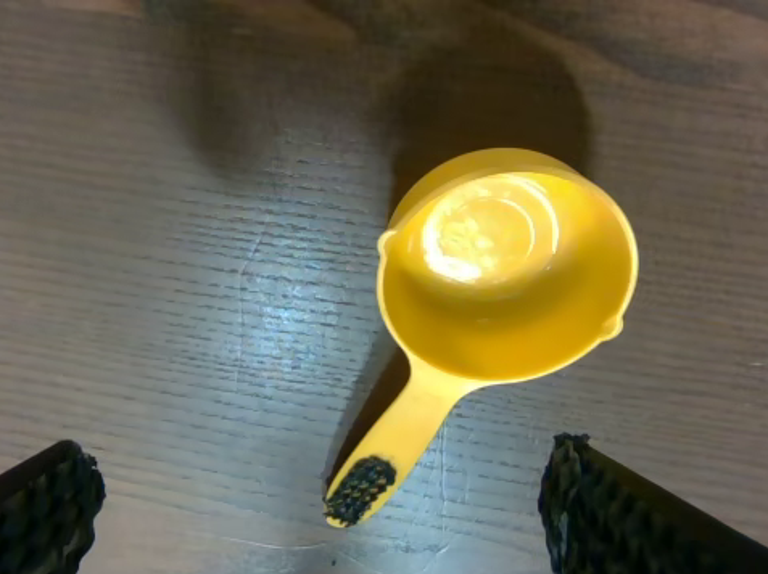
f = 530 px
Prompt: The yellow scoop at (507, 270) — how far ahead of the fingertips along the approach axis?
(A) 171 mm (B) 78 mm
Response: B

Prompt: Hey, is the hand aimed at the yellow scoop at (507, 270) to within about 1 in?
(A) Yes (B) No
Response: B

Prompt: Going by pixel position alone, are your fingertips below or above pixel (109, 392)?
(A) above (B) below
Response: B

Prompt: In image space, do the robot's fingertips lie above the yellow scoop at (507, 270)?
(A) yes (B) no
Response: B

